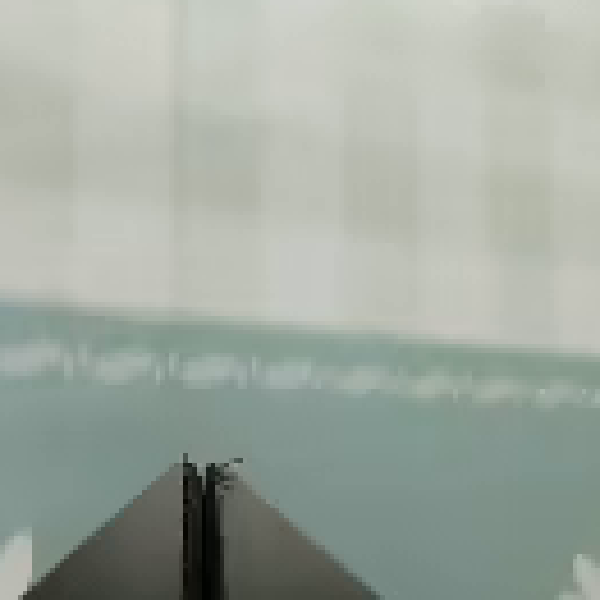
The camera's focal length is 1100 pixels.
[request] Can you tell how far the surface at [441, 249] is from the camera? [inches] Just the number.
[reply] 18.8
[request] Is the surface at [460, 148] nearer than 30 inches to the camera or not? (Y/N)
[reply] Y.
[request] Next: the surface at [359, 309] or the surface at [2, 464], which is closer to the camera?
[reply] surface at [2, 464]
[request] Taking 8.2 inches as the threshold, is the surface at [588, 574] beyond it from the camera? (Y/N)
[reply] Y.
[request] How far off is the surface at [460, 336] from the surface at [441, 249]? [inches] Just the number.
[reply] 1.5
